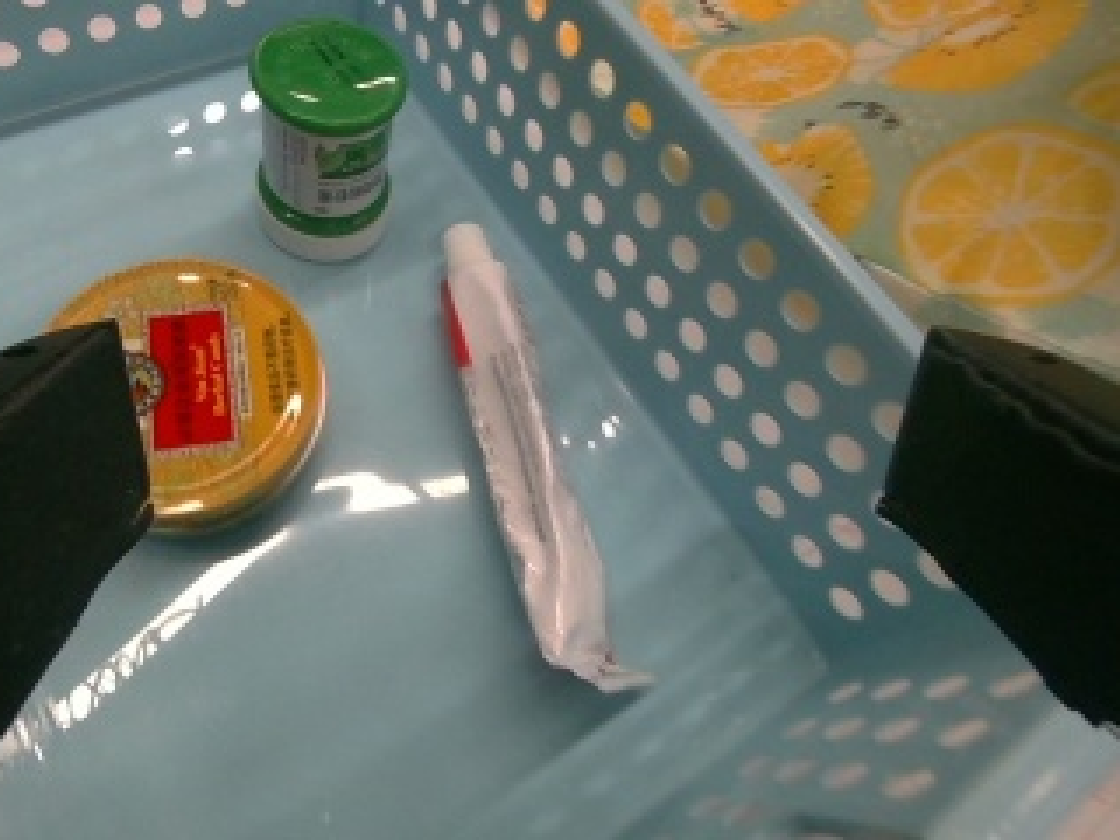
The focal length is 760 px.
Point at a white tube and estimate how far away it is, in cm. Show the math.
Location: (519, 449)
Edge pixels: (487, 477), (556, 453)
Apparent size = sqrt((556 - 487)^2 + (477 - 453)^2) = 73 px
True size ≈ 1.8 cm
Distance = focal length * true size / apparent size = 760 * 1.8 / 73 = 18.7 cm
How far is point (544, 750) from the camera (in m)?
0.181
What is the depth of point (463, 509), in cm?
20.3
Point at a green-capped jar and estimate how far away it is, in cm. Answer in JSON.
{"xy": [327, 134], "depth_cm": 18.6}
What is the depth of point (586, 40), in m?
0.184
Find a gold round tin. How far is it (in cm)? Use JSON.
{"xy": [218, 386], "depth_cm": 18.3}
